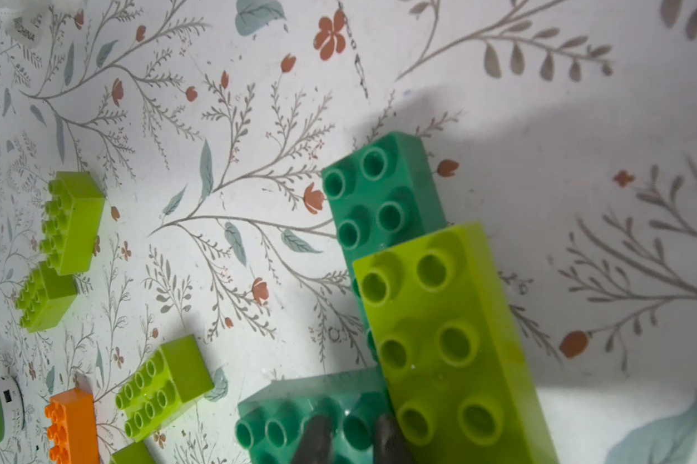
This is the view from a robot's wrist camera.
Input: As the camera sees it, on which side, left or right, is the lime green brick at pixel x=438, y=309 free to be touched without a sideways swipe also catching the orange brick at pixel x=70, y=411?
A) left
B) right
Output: B) right
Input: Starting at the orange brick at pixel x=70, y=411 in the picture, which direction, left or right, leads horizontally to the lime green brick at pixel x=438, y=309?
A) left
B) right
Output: B) right
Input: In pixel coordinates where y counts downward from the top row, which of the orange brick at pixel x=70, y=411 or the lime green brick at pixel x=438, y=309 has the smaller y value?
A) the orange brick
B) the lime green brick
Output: B) the lime green brick
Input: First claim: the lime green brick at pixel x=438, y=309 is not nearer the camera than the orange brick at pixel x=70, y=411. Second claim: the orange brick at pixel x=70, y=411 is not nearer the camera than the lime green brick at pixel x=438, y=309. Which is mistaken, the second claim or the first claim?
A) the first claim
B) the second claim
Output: A) the first claim
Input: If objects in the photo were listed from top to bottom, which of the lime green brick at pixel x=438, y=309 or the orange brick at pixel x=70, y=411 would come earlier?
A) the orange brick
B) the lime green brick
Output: B) the lime green brick
